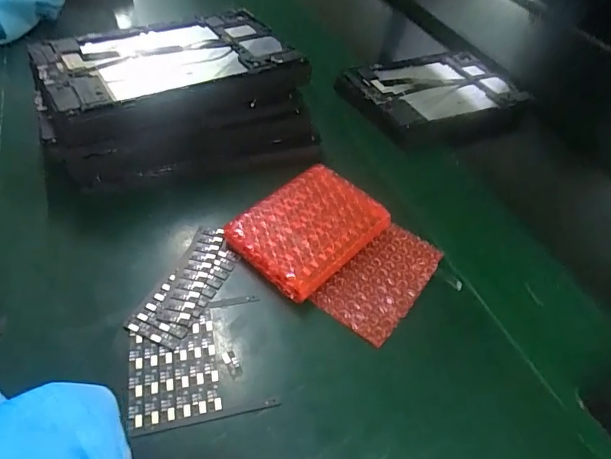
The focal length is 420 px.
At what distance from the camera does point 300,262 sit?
0.338 m

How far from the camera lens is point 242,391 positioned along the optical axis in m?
0.290

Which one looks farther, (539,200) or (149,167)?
(539,200)

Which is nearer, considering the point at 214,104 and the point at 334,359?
the point at 334,359

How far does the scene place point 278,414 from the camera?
28.1 cm

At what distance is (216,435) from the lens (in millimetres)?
270

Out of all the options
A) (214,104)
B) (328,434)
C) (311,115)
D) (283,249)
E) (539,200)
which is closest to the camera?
(328,434)

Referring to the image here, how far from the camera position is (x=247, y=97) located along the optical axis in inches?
15.63

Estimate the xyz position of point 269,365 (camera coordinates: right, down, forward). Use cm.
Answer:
(-2.6, 9.7, 30.3)

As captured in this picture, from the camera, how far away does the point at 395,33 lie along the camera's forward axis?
3.681 ft

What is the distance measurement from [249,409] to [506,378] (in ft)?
0.638

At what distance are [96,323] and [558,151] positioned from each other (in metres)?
1.038

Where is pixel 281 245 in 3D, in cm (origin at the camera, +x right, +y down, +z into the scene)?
(-1.9, 1.4, 34.9)

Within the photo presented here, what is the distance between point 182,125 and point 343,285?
7.99 inches

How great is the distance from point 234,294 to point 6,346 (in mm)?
160

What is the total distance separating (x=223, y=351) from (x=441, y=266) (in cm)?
20.0

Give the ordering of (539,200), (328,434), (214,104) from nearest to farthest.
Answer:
(328,434)
(214,104)
(539,200)

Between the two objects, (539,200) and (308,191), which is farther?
(539,200)

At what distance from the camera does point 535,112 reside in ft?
2.992

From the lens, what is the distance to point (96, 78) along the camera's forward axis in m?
0.368

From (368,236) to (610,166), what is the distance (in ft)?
3.018

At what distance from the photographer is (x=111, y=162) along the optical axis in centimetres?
38.0

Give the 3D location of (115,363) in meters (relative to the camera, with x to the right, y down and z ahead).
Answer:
(-0.131, 0.093, 0.294)
